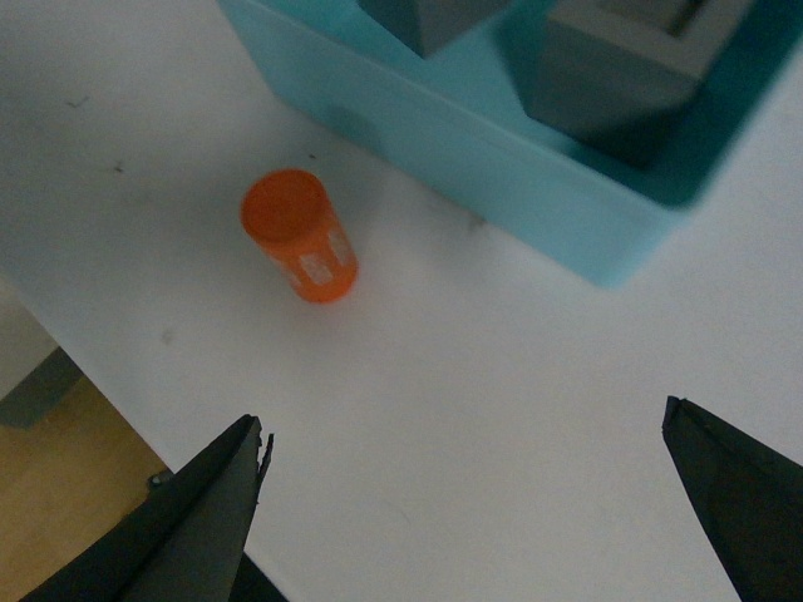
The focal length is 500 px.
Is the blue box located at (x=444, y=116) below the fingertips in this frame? No
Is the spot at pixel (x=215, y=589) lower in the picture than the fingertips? Yes
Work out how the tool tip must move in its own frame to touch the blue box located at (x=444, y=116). 0.012 m right / 0.029 m up / 0.181 m forward
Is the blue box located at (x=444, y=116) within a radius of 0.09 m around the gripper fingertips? No
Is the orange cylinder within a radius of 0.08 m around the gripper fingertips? No
